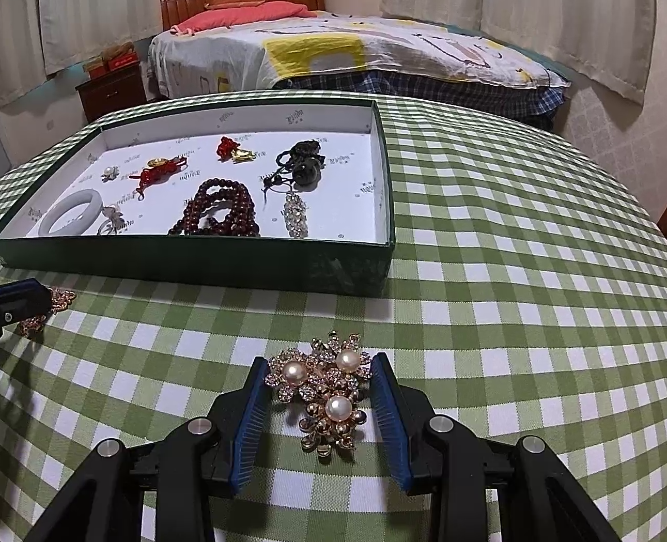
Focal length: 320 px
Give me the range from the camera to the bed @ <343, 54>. 53 centimeters.
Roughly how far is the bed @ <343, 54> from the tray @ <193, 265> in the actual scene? 58 centimeters.
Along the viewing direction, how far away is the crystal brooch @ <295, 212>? 19 centimeters.
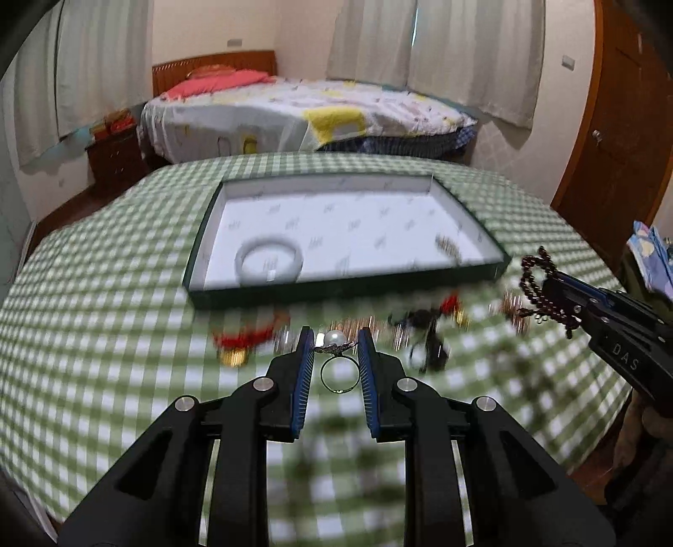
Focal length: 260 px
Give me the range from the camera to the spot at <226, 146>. 78 centimeters.
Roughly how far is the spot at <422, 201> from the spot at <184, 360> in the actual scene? 38 centimeters.
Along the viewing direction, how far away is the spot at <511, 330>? 21 centimeters.
